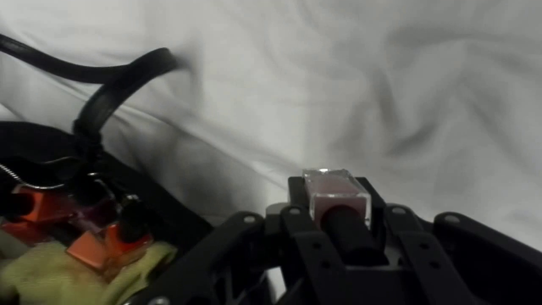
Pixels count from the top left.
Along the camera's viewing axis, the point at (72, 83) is 28 cm out.
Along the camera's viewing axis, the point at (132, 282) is 26 cm out.
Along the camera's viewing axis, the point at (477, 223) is 12 cm out.
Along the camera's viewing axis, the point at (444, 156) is 24 cm out.
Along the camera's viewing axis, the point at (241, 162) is 26 cm out.
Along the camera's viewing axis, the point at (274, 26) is 24 cm out.
